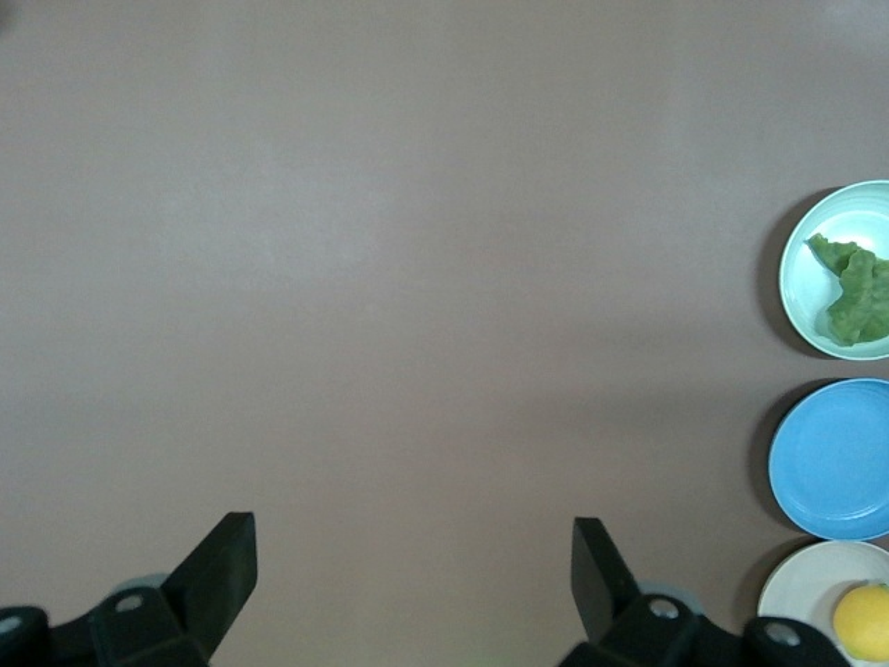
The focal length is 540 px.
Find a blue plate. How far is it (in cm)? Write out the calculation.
Location: (828, 459)
Edge pixels: (829, 385), (829, 538)
Apparent size = 538 − 385 = 153 px
Physical size ≈ 18.6 cm
Distance = focal length × physical size / apparent size = 540 × 18.6 / 153 = 65.6 cm
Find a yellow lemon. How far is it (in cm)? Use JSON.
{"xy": [863, 610], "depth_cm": 62.6}
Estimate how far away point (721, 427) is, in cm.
64.1
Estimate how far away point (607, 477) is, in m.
0.65
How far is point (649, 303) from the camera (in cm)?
62.4
